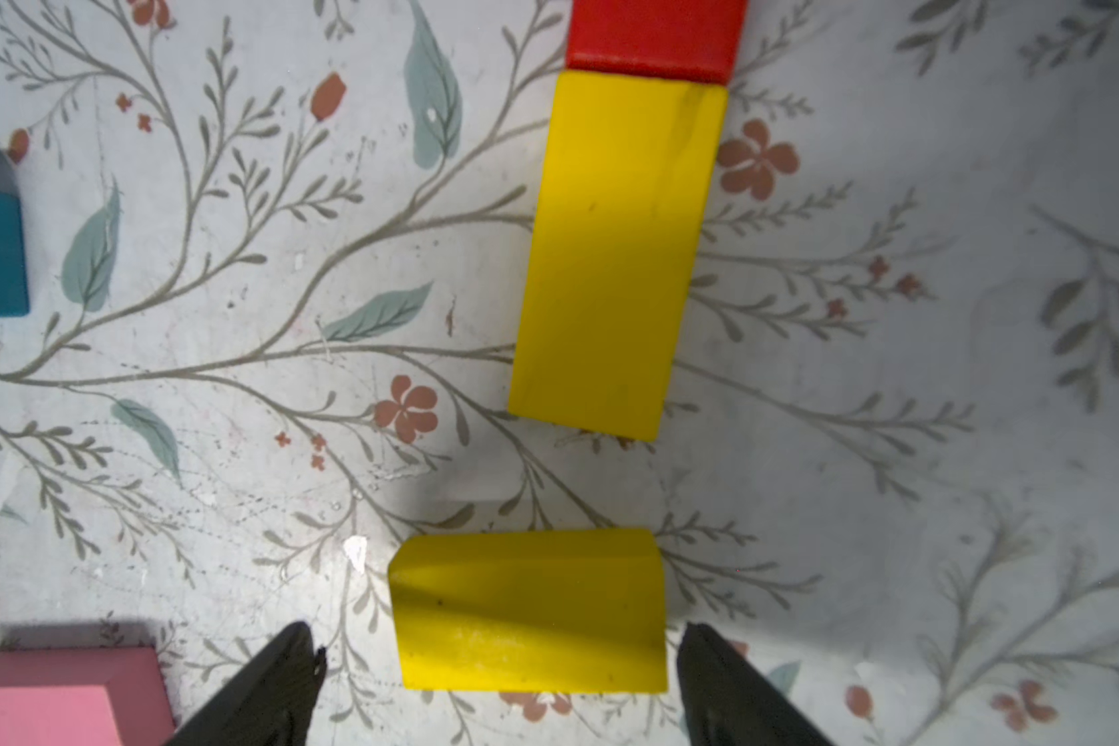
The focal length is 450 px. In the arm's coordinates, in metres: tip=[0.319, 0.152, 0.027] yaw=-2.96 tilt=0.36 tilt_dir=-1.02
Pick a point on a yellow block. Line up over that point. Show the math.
Yellow block: pixel (532, 610)
Spot straight below the gripper: (507, 635)
Offset right in the picture ≈ 0.005 m
Offset up in the picture ≈ 0.006 m
Picture right, in the arm's axes = (cos(yaw), sin(yaw)) = (cos(-2.96), sin(-2.96)) = (-0.984, -0.181)
Picture up, in the arm's axes = (-sin(yaw), cos(yaw)) = (0.181, -0.984)
Move = offset right * picture right + offset up * picture up = 0.005 * (-0.984, -0.181) + 0.006 * (0.181, -0.984) = (-0.004, -0.007) m
New position = tip + move = (0.319, 0.152) + (-0.004, -0.007) = (0.315, 0.145) m
Distance to move = sqrt((-0.004)^2 + (-0.007)^2) = 0.008 m
Lined up to begin with (within 0.02 m)? 0.008 < 0.02, so yes
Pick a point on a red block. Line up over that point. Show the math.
Red block: pixel (675, 40)
Spot straight below the gripper: (507, 635)
Offset right in the picture ≈ 0.028 m
Offset up in the picture ≈ 0.109 m
Picture right, in the arm's axes = (cos(yaw), sin(yaw)) = (cos(-2.96), sin(-2.96)) = (-0.984, -0.181)
Picture up, in the arm's axes = (-sin(yaw), cos(yaw)) = (0.181, -0.984)
Move = offset right * picture right + offset up * picture up = 0.028 * (-0.984, -0.181) + 0.109 * (0.181, -0.984) = (-0.008, -0.112) m
New position = tip + move = (0.319, 0.152) + (-0.008, -0.112) = (0.311, 0.040) m
Distance to move = sqrt((-0.008)^2 + (-0.112)^2) = 0.112 m
Lined up to begin with (within 0.02 m)? 0.112 >= 0.02, so no
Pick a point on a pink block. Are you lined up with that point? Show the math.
Pink block: pixel (64, 710)
Spot straight below the gripper: (507, 635)
Offset right in the picture ≈ -0.125 m
Offset up in the picture ≈ -0.037 m
Picture right, in the arm's axes = (cos(yaw), sin(yaw)) = (cos(-2.96), sin(-2.96)) = (-0.984, -0.181)
Picture up, in the arm's axes = (-sin(yaw), cos(yaw)) = (0.181, -0.984)
Move = offset right * picture right + offset up * picture up = -0.125 * (-0.984, -0.181) + (-0.037) * (0.181, -0.984) = (0.116, 0.059) m
New position = tip + move = (0.319, 0.152) + (0.116, 0.059) = (0.435, 0.211) m
Distance to move = sqrt(0.116^2 + 0.059^2) = 0.130 m
Lined up (within 0.02 m)? 0.130 >= 0.02, so no
